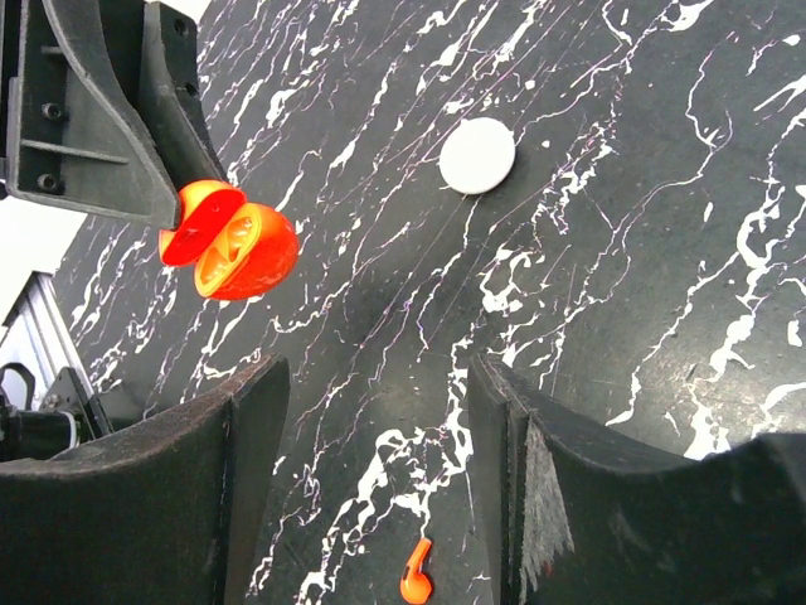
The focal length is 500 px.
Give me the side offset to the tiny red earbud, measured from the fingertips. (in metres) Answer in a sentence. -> Lining my fingers up with the tiny red earbud takes a sideways move of 0.014 meters to the right.
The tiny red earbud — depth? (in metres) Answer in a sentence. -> The camera sees the tiny red earbud at a depth of 0.266 meters.
